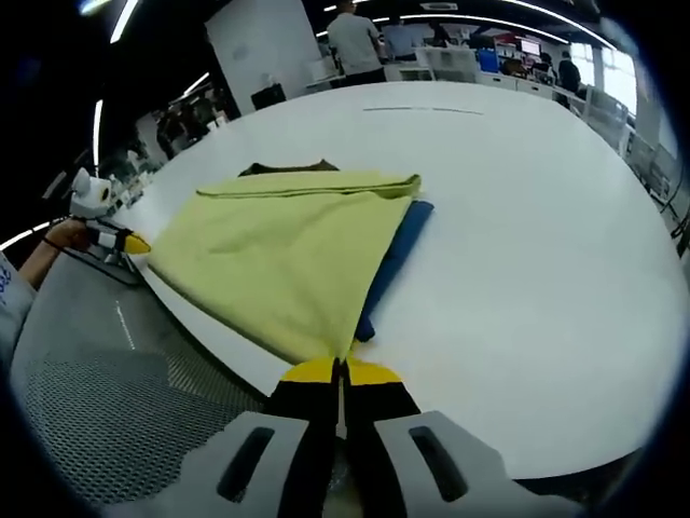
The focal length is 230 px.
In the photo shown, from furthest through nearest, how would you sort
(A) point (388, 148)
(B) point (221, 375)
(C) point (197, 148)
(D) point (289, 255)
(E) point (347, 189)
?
(C) point (197, 148) > (A) point (388, 148) > (E) point (347, 189) > (D) point (289, 255) > (B) point (221, 375)

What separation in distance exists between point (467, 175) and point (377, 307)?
0.594ft

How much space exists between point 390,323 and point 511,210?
0.499 ft

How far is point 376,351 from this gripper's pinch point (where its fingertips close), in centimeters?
1.1

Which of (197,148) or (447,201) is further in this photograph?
(197,148)

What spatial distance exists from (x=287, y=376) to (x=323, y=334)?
4.2cm

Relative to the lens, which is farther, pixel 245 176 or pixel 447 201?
pixel 245 176

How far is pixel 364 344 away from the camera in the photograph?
12.5cm

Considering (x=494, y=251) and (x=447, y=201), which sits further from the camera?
(x=447, y=201)

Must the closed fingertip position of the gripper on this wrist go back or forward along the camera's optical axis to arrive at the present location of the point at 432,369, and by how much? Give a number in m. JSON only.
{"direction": "back", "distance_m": 0.022}

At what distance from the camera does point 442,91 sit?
0.54m

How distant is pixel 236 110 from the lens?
268.3cm

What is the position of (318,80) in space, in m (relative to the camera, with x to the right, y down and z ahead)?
(-0.268, -2.078, 2.040)

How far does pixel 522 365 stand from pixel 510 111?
58.8 centimetres

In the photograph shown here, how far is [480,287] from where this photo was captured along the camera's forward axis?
0.420 ft

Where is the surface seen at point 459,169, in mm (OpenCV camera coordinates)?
(134, -102, 220)

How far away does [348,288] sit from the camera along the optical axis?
0.14m

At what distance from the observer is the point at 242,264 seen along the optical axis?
18.8 centimetres

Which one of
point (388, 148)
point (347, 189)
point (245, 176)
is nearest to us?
point (347, 189)

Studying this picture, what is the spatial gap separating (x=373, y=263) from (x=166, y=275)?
254 millimetres

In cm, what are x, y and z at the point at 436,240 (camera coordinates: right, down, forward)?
(7.2, -1.5, 16.4)

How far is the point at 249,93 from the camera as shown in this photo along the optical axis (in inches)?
92.20

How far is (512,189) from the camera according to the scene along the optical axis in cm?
18.0

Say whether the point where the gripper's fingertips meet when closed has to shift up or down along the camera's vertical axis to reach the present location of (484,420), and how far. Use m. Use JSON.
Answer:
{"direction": "down", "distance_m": 0.027}

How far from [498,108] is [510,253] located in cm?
51.3

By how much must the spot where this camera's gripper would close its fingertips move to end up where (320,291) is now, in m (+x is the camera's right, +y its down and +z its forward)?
(-0.025, -0.035, 0.017)

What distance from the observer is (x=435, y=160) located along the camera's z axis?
0.24 m
